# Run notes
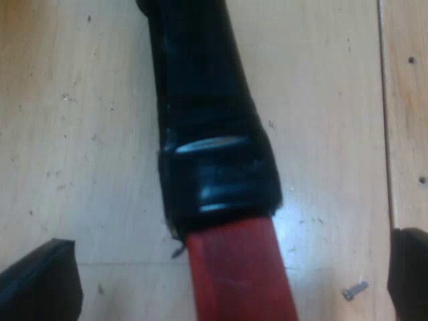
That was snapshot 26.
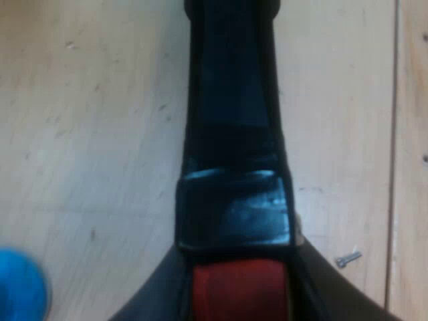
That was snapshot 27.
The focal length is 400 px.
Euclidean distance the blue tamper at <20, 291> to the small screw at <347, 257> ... 6.1 in
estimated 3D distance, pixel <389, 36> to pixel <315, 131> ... 2.8 in
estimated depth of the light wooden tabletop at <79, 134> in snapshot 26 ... 9.1 in
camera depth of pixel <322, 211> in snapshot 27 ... 8.1 in
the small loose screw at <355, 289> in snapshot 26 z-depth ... 7.9 in
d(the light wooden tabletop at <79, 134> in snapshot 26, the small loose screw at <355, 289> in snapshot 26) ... 6.6 in
